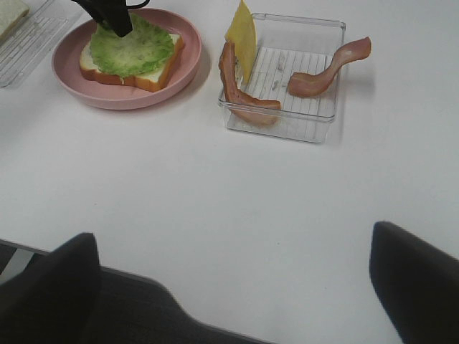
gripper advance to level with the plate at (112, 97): 37.2 centimetres
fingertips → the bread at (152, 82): 37.8 centimetres
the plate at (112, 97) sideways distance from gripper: left 14.6 centimetres
